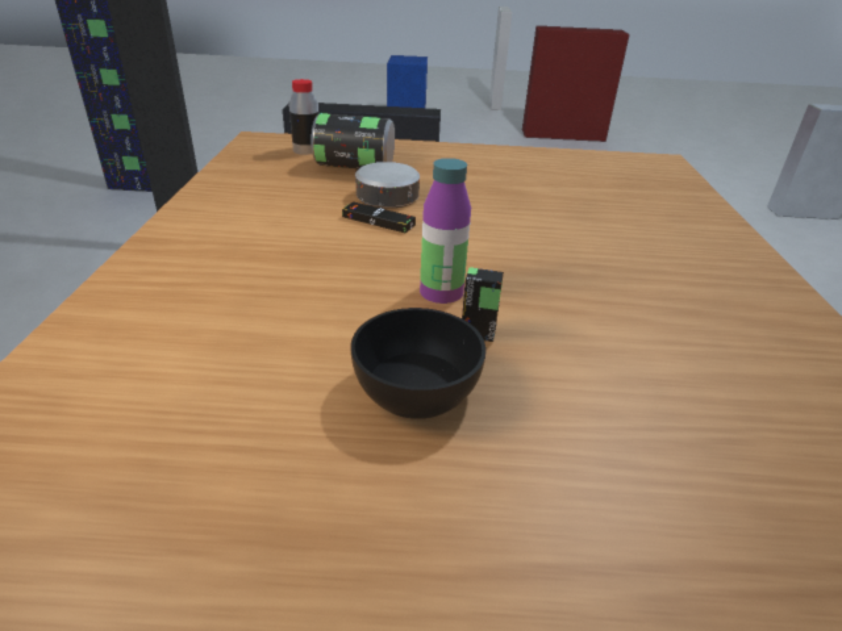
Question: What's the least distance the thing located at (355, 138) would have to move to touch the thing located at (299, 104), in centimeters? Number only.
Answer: 2.1

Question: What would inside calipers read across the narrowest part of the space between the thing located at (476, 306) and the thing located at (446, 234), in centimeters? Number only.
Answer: 3.9

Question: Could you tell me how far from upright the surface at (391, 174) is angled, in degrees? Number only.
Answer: 90

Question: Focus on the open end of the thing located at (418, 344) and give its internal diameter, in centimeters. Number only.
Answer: 9.6

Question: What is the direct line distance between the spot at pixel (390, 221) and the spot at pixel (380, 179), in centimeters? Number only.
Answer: 7.9

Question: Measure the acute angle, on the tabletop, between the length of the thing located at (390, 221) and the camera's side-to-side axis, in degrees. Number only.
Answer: 26

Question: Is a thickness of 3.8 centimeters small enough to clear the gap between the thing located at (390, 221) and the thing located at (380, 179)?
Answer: No

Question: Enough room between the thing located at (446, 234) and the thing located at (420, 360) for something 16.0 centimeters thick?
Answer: No

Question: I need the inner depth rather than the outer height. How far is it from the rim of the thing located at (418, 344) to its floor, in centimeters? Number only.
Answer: 3.7

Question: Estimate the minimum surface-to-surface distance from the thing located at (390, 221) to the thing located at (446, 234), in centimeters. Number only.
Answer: 11.2

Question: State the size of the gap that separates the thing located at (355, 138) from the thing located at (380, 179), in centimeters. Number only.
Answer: 2.6

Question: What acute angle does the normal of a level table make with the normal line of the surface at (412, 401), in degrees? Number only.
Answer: 81

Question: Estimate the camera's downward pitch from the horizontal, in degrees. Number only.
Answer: 34

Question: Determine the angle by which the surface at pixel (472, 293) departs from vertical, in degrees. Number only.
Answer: 0

